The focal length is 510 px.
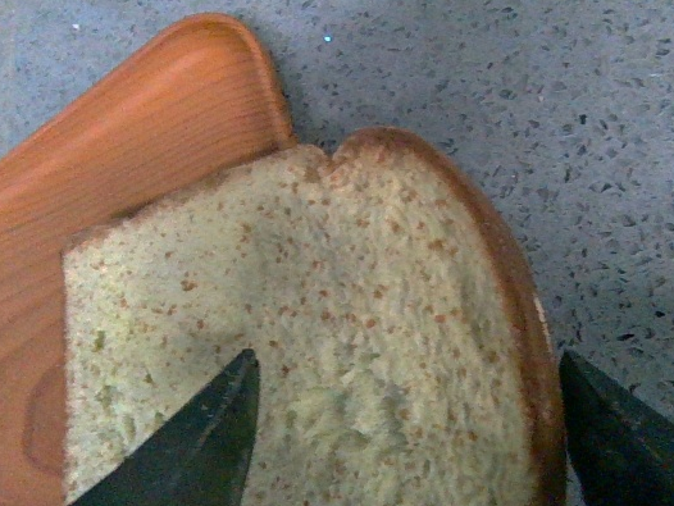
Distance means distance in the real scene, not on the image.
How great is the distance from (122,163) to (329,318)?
12.6 cm

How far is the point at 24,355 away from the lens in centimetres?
19.8

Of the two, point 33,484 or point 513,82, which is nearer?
point 513,82

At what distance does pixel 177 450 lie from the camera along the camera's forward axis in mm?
73

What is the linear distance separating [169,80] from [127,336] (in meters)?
0.09

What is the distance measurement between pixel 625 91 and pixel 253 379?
0.10m

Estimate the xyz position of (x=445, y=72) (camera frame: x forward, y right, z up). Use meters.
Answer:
(0.134, 0.029, 0.048)

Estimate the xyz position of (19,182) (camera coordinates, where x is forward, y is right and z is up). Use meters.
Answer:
(0.215, -0.130, 0.029)

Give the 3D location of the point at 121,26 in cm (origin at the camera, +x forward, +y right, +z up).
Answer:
(20.9, -8.7, 9.2)

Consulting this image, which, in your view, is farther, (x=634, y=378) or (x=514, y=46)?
(x=514, y=46)

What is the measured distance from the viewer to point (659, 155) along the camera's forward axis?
0.348ft

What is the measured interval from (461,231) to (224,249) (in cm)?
5.9

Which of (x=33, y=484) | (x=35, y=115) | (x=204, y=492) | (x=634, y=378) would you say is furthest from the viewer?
(x=35, y=115)

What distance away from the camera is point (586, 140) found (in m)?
0.11

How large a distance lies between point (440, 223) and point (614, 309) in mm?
48

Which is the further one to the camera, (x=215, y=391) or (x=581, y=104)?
(x=581, y=104)

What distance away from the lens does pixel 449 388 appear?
0.08m

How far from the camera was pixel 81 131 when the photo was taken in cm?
19.9

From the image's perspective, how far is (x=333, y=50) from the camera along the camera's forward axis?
153 mm

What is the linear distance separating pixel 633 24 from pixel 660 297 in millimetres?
63

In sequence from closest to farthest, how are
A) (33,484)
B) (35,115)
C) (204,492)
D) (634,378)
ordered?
1. (204,492)
2. (634,378)
3. (33,484)
4. (35,115)

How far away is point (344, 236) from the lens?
0.328ft

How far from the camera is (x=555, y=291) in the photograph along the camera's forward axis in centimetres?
11.2
